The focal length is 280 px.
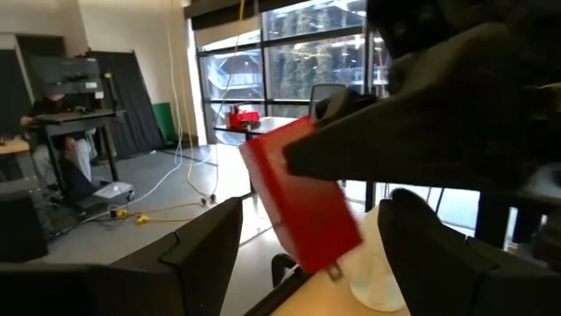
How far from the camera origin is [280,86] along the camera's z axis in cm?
407.1

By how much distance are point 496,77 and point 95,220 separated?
317.7 cm

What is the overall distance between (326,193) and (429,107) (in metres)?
0.05

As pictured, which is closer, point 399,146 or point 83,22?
point 399,146

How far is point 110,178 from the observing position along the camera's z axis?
10.841 ft

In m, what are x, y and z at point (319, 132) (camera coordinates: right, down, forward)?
(0.013, -0.010, 0.102)

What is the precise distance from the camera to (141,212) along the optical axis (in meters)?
2.74

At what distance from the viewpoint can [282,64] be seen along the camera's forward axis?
3.95 m

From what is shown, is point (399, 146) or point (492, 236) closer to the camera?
point (399, 146)

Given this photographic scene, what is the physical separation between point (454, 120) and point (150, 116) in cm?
521.0

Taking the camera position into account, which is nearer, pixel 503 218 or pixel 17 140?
pixel 503 218

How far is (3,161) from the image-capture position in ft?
7.25

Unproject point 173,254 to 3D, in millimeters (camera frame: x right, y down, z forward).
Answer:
(-25, 21, 63)

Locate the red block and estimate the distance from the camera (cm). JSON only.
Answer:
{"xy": [301, 197], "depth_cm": 10.5}

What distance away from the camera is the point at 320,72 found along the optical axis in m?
3.64

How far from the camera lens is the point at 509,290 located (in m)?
0.05

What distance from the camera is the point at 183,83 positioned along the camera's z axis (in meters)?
4.88

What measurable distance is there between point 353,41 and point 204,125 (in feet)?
9.68
